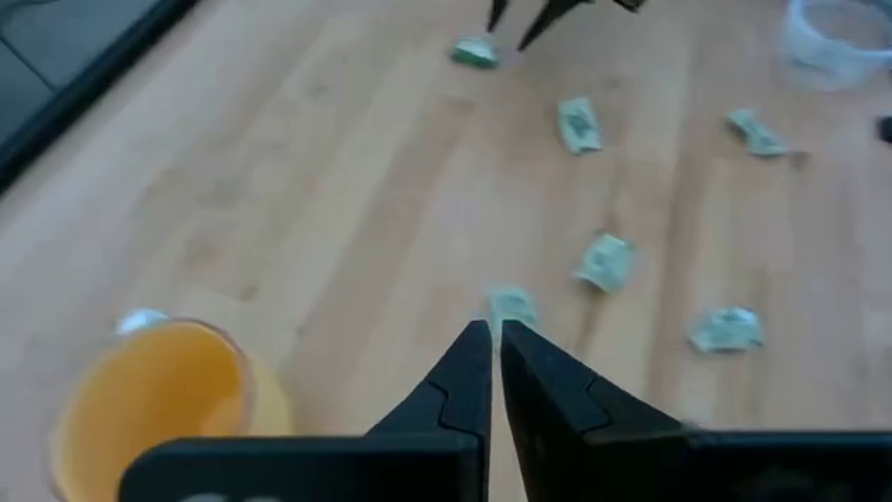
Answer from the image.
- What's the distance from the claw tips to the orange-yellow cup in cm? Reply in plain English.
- Roughly 20.5cm.
